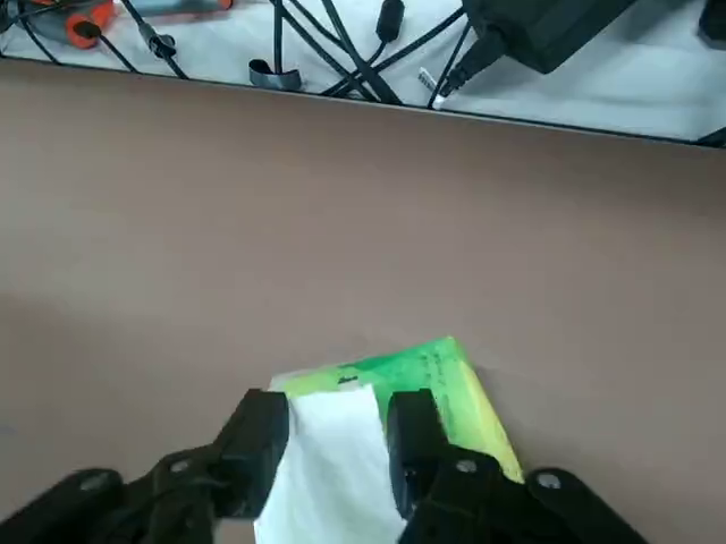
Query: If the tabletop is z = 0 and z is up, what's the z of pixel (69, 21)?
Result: 2.2 centimetres
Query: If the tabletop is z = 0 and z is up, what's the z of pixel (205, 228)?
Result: 0.0 centimetres
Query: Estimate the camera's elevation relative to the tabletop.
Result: 24.3 centimetres
